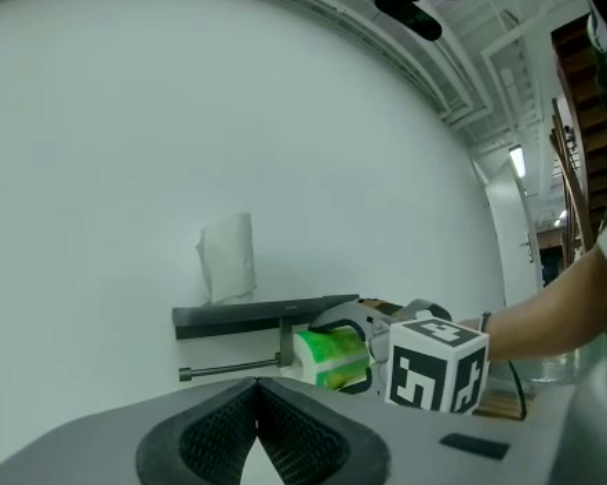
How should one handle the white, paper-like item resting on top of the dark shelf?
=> It should be grasped gently so that it is not crushed or torn.
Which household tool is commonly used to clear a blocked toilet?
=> A plunger.
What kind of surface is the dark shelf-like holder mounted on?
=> It is mounted on a plain, pale wall.
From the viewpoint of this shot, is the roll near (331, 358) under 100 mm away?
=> Nope.
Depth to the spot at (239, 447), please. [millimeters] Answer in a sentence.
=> The camera is 66 mm from the spot at (239, 447).
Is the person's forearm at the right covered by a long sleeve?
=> No, it is bare.
